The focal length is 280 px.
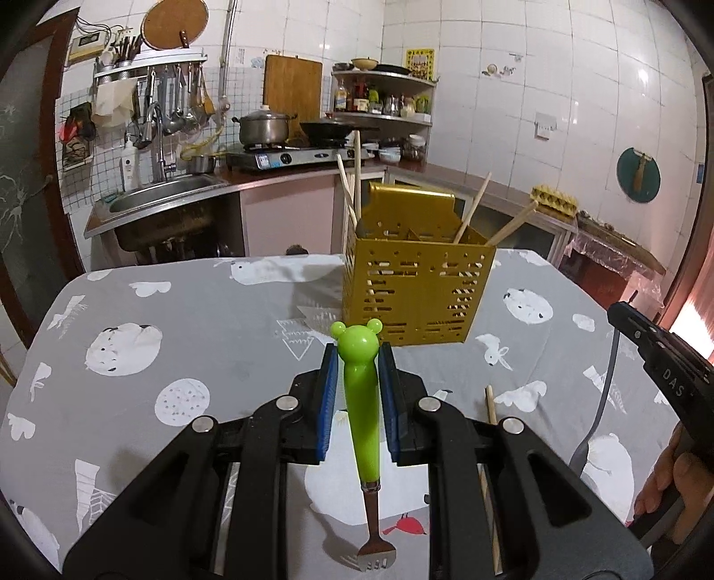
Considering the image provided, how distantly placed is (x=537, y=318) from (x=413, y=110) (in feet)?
5.941

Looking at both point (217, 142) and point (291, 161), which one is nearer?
point (291, 161)

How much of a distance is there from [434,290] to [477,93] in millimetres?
1880

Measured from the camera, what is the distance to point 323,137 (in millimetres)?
1343

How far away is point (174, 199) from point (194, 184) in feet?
0.778

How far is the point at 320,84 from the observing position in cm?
148.0

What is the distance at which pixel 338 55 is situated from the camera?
4.798ft

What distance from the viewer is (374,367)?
0.113 m

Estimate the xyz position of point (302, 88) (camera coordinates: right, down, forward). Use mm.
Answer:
(-348, -1250, 1413)

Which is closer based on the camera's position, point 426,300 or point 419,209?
point 426,300

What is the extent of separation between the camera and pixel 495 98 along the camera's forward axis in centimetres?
135.1

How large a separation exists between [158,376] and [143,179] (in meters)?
1.307

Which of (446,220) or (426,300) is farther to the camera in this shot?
(446,220)

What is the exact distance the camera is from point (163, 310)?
12.08 inches

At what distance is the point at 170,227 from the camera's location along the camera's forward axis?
2.747 feet

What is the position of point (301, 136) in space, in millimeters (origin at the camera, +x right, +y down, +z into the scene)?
(-341, -920, 1515)

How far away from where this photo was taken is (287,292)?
0.372 m

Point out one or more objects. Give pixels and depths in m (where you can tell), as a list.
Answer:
- sink [164, 196]
- spoon [599, 415]
- gold perforated utensil holder [411, 294]: 0.276 m
- bear-head handle [363, 401]: 0.109 m
